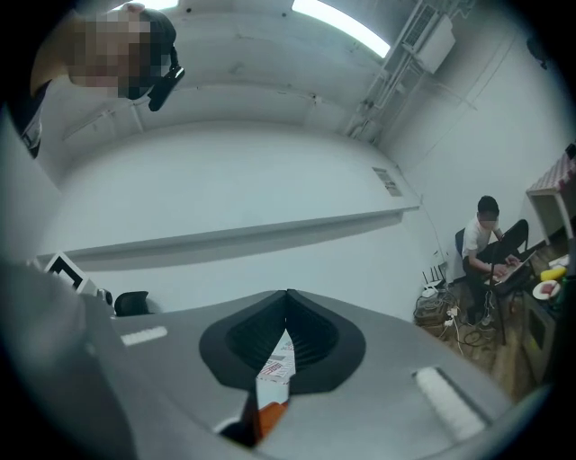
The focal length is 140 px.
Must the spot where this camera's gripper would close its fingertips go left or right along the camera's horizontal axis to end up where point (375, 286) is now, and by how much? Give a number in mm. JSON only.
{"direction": "right", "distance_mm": 819}

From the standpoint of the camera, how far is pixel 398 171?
2030 mm

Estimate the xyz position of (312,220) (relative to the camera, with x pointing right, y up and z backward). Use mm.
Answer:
(193, 54, -1085)

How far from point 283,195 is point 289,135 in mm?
1044

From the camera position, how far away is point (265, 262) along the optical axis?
97.4 cm

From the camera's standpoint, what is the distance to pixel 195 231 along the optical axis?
2.578 ft

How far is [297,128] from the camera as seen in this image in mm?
1705

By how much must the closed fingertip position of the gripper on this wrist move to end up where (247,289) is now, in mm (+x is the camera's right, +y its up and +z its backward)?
(-277, -373, -747)

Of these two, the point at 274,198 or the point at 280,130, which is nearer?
the point at 274,198

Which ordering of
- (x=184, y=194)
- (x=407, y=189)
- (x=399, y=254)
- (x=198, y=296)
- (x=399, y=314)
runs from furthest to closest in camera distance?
(x=407, y=189), (x=399, y=254), (x=399, y=314), (x=184, y=194), (x=198, y=296)

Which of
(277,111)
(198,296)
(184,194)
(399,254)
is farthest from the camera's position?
(277,111)

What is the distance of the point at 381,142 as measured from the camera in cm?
220.7

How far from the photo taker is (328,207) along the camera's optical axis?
1.158 metres

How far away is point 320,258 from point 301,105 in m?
1.979

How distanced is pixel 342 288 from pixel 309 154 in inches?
56.89

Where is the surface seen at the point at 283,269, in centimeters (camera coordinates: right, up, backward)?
(-4.3, -31.8, -97.9)

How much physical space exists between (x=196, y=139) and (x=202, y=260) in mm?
1271

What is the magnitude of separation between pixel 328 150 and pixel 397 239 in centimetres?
145.1

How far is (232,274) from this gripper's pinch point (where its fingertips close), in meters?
0.904

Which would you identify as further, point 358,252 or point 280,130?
point 280,130

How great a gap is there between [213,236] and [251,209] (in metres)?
0.329

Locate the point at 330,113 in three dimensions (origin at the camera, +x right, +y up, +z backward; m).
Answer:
(0.637, 1.733, -1.666)

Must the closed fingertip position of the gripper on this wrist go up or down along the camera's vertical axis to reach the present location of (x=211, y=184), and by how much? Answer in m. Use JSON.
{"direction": "up", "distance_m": 0.391}

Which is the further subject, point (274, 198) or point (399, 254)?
point (399, 254)

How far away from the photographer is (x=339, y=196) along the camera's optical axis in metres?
1.265

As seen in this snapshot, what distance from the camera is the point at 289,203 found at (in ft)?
3.509

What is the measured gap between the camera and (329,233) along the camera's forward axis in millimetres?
1235
